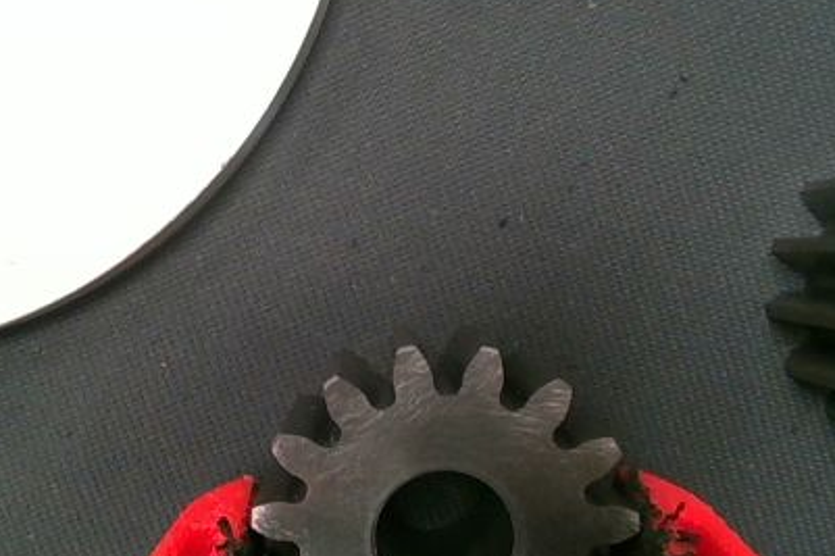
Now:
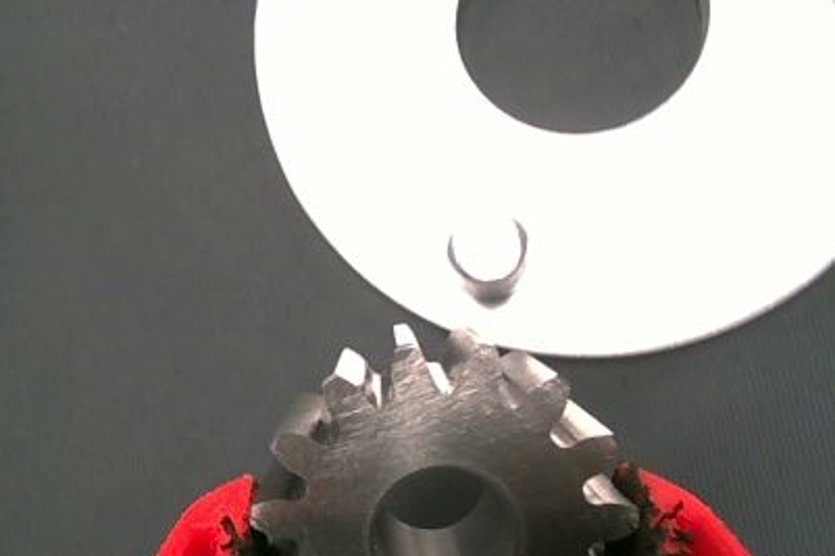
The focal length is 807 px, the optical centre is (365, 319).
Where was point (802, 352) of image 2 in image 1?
[233, 298]
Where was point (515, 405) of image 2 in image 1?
moved
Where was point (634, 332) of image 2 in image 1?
out of view
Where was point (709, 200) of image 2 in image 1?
[44, 86]
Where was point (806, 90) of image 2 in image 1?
out of view
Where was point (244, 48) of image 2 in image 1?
out of view
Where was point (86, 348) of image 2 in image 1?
out of view
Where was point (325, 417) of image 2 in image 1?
on the gripper
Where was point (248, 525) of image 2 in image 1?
on the gripper
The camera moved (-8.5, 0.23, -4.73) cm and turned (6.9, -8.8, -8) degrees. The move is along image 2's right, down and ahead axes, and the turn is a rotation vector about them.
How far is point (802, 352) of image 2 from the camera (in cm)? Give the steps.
Same point in image 1: (233, 298)
Lens distortion: small
Without the rotation = (233, 298) rotated by (-6.9, 8.8, 8) degrees = (355, 386)
Parallax in x = 355 - 802 = -447 px
Pixels from centre = 355 - 365 = -10 px
Depth = (focal length * move right - pixels from centre * move ahead) / parallax = (807 * (-8.5) - (-10) * (-4.73)) / (-447) = (-6859.5 - 47.3) / (-447) = -6906.8 / (-447) = 15.5 cm
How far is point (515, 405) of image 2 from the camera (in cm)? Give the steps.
Same point in image 1: it moved, so can't triangulate
Depth by eye: about 8.1 cm
